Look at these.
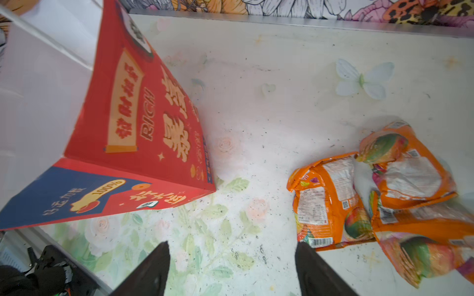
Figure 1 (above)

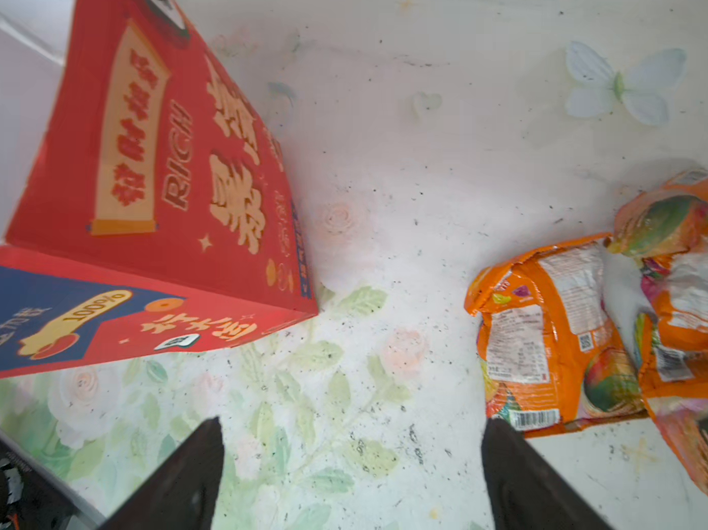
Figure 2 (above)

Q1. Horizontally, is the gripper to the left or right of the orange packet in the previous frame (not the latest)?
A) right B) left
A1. B) left

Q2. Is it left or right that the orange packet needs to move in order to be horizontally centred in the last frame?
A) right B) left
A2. B) left

